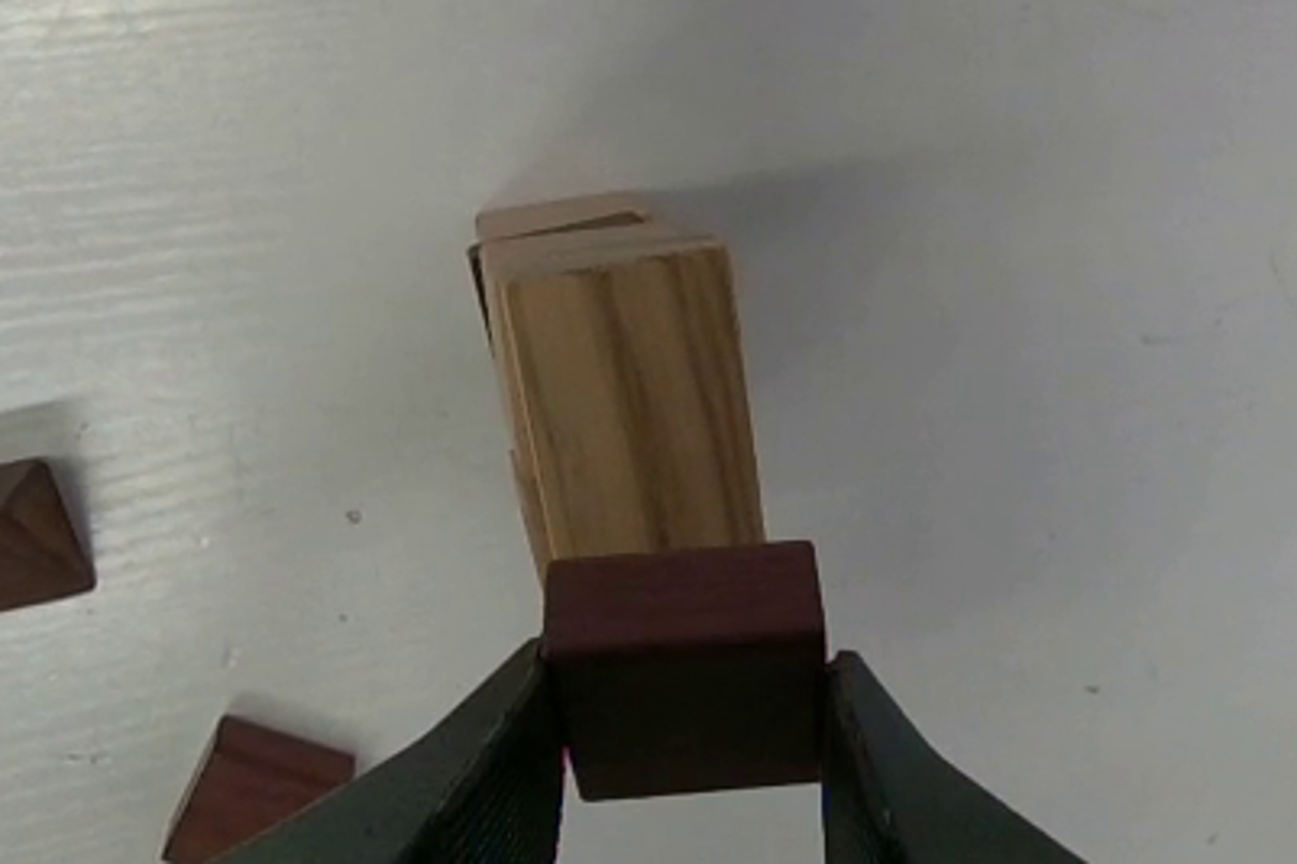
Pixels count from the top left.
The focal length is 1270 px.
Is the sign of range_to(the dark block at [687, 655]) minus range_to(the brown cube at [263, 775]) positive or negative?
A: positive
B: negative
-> B
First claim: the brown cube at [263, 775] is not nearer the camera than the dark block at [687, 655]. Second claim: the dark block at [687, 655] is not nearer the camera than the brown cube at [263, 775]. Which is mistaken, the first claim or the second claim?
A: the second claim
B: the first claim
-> A
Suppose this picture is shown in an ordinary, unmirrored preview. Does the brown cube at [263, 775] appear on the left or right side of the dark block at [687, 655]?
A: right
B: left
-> B
